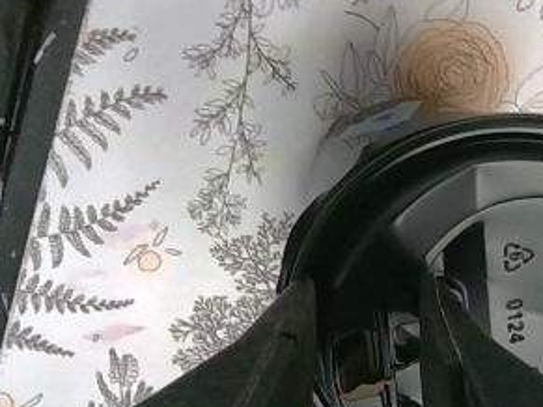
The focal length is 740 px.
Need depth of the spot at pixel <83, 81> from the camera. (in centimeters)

The camera is 23.2 cm from the spot at pixel <83, 81>.

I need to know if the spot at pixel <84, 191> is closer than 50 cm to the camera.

Yes

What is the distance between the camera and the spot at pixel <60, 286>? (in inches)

10.0 in or so.

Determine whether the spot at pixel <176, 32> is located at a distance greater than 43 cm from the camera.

No

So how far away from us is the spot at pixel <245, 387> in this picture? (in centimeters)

Approximately 9.1 cm.

